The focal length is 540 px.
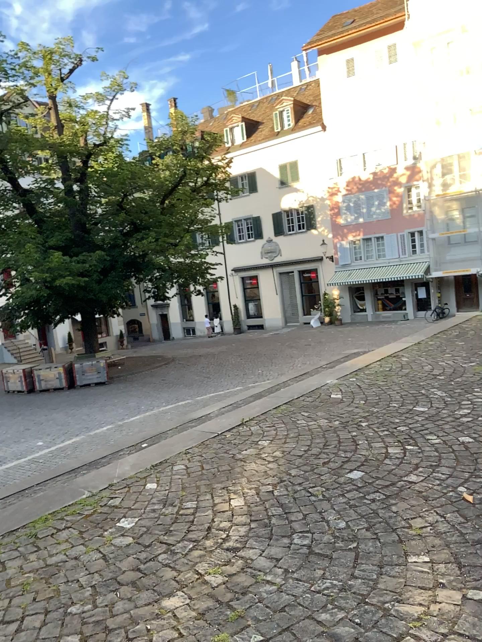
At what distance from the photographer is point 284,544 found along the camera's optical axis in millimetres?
2598

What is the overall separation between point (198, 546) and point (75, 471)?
140 centimetres

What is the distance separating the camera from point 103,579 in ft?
8.04

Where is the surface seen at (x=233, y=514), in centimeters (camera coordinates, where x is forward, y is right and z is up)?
(297, -4, -111)

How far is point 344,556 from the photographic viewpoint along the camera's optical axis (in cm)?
244

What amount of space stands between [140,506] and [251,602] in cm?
118

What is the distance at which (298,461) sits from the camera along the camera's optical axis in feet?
12.1

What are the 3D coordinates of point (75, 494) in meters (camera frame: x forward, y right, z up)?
(3.42, -1.05, -1.15)

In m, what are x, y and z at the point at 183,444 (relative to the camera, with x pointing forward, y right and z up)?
(4.26, -0.45, -1.03)

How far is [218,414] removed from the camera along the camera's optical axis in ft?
16.3

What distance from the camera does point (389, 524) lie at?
269 centimetres

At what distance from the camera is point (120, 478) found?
3.66 metres

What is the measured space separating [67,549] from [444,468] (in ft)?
7.26

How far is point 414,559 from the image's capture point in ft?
7.76

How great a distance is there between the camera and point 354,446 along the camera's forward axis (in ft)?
12.6
